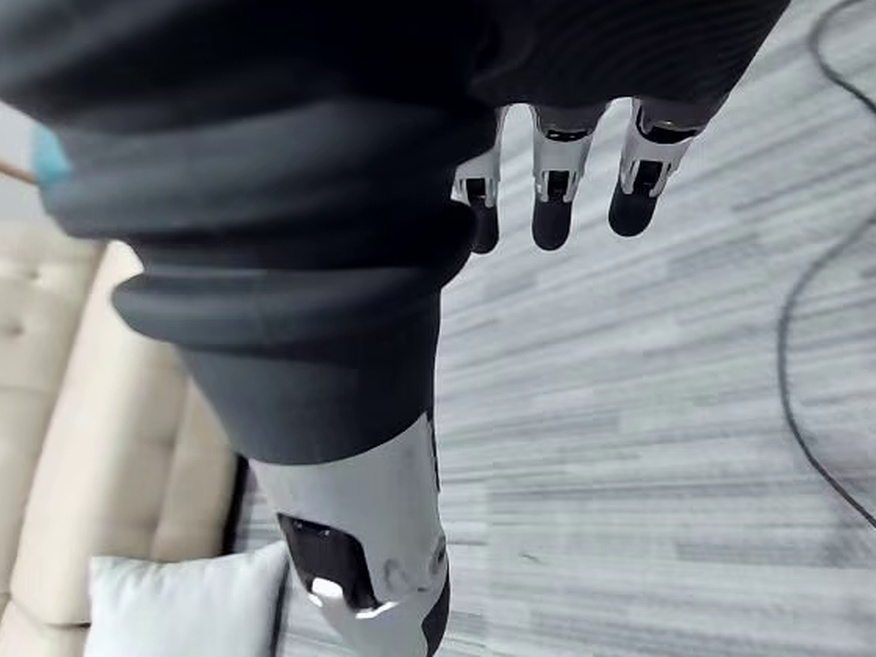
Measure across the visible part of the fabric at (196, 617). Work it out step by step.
Real span ~ 36.6 cm
Edges: (93, 617), (274, 617)
Span in pixels = 274 - 93 = 181 px
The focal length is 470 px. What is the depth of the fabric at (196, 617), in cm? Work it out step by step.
Distance = focal length * real span / span in pixels = 470 * 36.6 / 181 = 95.0 cm
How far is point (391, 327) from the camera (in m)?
0.057
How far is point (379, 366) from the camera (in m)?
0.060
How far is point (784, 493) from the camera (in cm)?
53.4
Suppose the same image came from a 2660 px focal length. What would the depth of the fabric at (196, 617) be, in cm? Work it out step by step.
Distance = focal length * real span / span in pixels = 2660 * 36.6 / 181 = 537.9 cm
